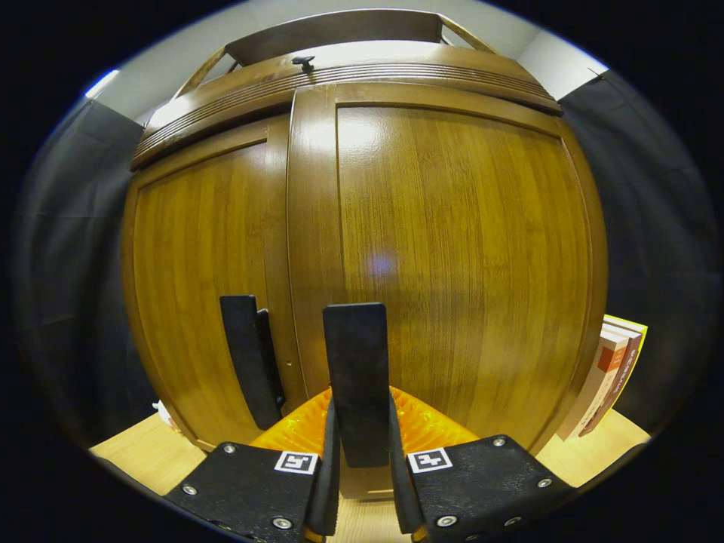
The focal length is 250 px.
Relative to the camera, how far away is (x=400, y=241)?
0.188m

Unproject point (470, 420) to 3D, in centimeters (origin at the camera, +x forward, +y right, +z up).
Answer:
(19.8, 12.2, -18.6)

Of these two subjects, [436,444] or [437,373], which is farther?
[437,373]

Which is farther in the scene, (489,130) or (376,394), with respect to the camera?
(489,130)

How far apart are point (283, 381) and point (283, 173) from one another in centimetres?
21.5

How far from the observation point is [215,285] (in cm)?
20.3

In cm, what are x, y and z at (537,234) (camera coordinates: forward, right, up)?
(18.4, 16.8, 4.2)

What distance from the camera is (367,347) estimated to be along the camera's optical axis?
12.4cm

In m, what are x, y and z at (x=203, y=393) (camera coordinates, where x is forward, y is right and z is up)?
(0.216, -0.199, -0.172)

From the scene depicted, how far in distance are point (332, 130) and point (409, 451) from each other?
247 millimetres

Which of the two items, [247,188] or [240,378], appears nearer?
[240,378]

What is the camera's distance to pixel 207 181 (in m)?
0.195

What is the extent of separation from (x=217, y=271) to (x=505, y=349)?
291 millimetres

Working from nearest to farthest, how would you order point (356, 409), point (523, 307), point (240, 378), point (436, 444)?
1. point (436, 444)
2. point (356, 409)
3. point (240, 378)
4. point (523, 307)

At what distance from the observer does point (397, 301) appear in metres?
0.191

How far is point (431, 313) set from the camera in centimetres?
19.1

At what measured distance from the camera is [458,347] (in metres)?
0.192

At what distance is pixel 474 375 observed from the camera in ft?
0.636

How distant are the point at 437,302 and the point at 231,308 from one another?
16.3 centimetres

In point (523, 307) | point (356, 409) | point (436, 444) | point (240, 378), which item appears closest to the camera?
point (436, 444)

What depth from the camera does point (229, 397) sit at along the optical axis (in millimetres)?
213

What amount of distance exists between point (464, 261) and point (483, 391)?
15.3 centimetres

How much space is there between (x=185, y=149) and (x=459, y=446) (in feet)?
1.204
